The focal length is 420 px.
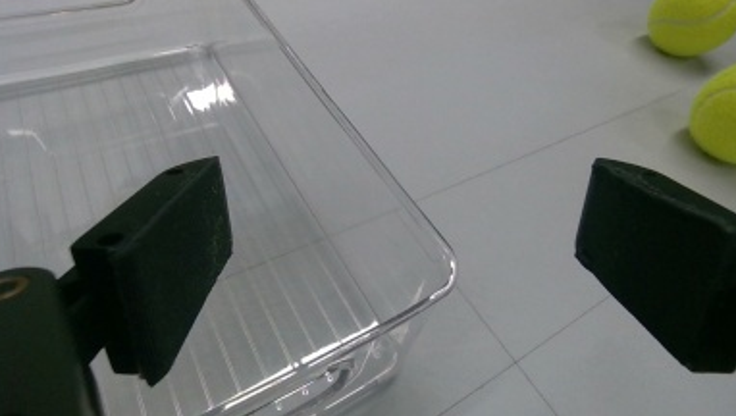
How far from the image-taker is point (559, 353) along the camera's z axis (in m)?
0.18

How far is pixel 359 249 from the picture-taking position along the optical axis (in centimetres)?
19.8

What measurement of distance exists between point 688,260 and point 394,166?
6.85 inches

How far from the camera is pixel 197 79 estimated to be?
0.27m

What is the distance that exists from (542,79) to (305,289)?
9.66 inches

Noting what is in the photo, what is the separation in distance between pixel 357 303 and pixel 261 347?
43 millimetres

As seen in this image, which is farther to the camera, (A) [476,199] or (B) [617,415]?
(A) [476,199]

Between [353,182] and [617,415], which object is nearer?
[617,415]

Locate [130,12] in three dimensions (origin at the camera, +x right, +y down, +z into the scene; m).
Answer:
(-0.175, -0.144, 0.312)

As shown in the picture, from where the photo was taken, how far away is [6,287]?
64mm

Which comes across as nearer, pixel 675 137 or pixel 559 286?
pixel 559 286

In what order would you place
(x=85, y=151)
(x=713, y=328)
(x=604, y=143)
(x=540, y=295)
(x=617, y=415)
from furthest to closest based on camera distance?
(x=604, y=143)
(x=85, y=151)
(x=540, y=295)
(x=617, y=415)
(x=713, y=328)

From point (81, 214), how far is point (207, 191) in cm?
14.4

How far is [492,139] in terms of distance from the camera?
262 mm

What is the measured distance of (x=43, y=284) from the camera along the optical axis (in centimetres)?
6.4

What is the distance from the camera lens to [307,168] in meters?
0.23

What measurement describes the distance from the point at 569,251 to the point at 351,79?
17.4 centimetres

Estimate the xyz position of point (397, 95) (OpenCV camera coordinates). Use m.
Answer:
(0.020, -0.075, 0.279)

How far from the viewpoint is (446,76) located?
0.987 feet

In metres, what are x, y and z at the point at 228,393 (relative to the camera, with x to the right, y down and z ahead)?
(-0.052, 0.069, 0.155)

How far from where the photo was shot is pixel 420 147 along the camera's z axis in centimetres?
24.9

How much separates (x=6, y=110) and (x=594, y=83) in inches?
15.19

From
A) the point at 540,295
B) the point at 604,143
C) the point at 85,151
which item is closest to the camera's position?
the point at 540,295
